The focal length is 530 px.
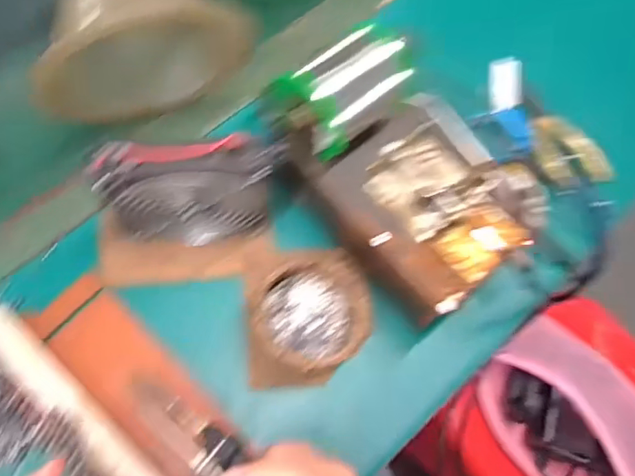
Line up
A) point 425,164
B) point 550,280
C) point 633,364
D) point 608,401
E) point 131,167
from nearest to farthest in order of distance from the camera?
1. point 131,167
2. point 425,164
3. point 550,280
4. point 608,401
5. point 633,364

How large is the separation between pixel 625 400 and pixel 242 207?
0.531 meters

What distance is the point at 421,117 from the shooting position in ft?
1.405

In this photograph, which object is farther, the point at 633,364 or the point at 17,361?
the point at 633,364

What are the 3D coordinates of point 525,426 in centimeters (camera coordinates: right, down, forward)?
(24.0, 22.1, 67.1)

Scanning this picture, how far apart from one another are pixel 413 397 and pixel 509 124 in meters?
0.260

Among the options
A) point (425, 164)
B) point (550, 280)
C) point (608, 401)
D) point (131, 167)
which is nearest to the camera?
point (131, 167)

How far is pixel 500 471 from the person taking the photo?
0.676 m

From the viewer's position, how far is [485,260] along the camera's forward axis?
388 mm

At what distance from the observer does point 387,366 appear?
0.434 m

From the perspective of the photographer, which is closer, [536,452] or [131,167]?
[131,167]

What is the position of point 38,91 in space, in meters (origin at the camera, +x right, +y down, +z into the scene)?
(-0.189, -0.100, 0.335)

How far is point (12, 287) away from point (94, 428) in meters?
0.138

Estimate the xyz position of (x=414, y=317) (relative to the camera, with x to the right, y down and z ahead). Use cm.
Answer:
(7.4, 6.2, 43.6)

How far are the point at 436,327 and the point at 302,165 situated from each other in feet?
0.540

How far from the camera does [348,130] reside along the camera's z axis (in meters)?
0.372

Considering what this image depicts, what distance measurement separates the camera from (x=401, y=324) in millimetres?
437

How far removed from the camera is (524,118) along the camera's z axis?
50.0cm

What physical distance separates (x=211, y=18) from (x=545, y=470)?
636 millimetres

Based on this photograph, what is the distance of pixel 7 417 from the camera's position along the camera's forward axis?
0.369m

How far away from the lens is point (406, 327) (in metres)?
0.436

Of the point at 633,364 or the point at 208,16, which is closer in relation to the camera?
the point at 208,16

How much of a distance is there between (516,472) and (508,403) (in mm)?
81
